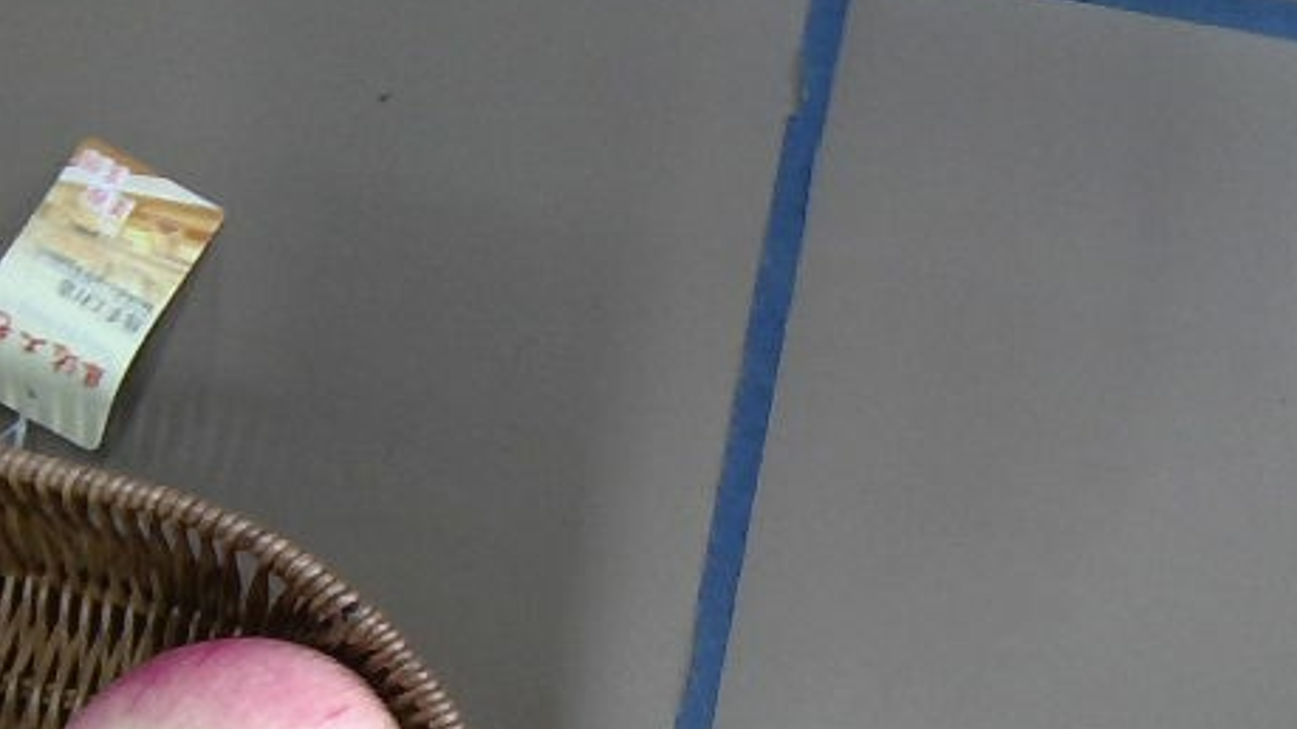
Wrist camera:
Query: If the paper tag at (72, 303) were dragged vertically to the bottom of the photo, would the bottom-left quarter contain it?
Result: Yes.
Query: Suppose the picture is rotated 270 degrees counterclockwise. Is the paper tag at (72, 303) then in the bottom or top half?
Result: Top.
